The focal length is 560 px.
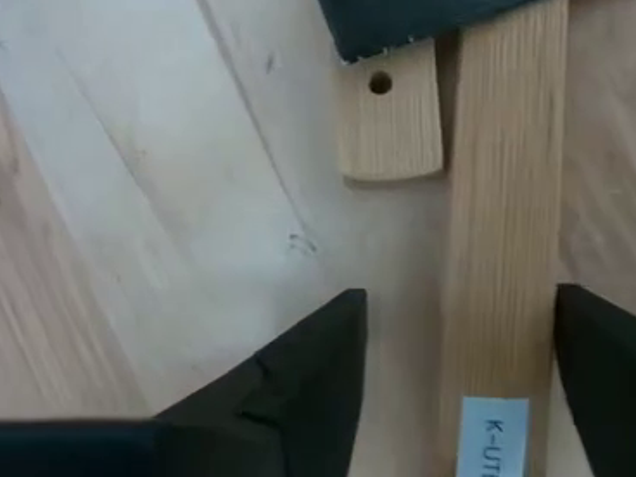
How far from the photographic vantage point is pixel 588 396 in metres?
0.084

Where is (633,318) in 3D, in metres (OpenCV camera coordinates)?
(0.050, 0.013, 0.082)

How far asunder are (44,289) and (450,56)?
8.4 centimetres

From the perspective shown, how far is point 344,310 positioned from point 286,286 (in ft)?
0.052

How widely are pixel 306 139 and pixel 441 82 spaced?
1.03 inches

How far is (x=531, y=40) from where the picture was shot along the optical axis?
0.091m

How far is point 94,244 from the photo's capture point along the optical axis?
0.359 ft

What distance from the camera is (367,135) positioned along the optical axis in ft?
0.317

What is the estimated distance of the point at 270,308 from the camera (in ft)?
0.346

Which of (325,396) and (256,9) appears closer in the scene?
(325,396)

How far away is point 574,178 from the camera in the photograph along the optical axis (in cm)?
9.5

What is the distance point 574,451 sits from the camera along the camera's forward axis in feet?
0.321

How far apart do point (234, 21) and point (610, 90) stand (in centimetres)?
7.0

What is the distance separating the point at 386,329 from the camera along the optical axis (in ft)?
0.335

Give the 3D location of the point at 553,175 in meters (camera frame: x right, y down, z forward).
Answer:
(0.041, -0.011, 0.092)

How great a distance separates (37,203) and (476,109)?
8.2 centimetres

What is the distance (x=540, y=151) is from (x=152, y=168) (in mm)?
70

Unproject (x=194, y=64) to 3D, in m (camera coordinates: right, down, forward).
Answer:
(-0.022, -0.032, 0.106)

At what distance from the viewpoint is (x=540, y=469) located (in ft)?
0.309

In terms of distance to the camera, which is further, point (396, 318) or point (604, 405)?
point (396, 318)
